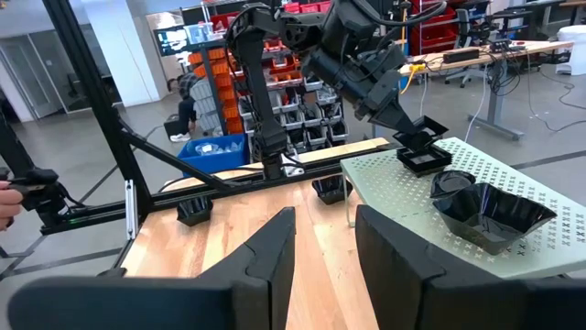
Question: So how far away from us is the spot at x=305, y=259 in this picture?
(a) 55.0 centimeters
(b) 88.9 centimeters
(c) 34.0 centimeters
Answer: (a)

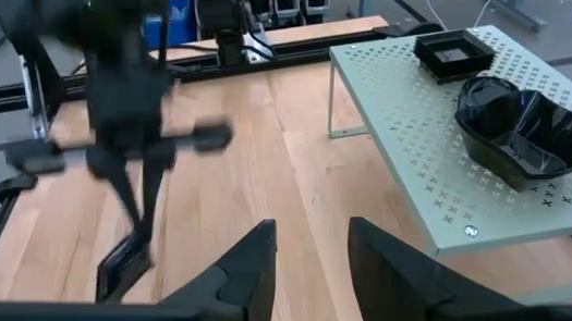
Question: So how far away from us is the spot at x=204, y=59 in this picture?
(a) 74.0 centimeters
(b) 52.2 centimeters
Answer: (a)

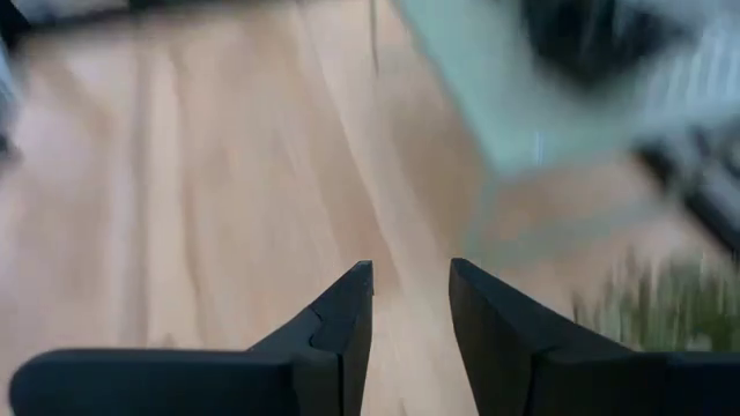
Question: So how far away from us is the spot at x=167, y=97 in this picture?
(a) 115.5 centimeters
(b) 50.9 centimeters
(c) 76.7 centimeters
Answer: (b)

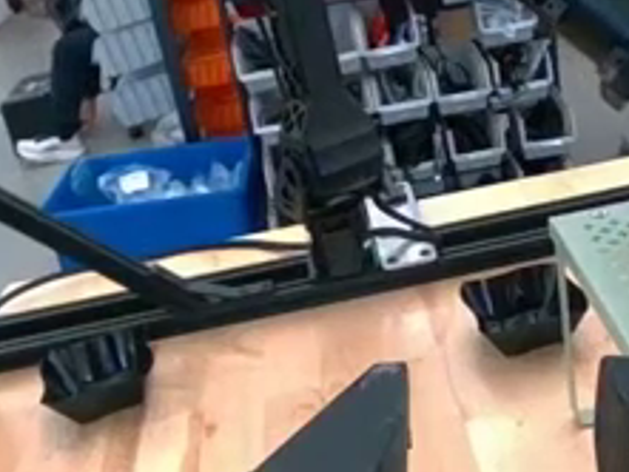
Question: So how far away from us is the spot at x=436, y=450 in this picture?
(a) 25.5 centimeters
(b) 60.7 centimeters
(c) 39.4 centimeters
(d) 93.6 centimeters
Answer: (b)

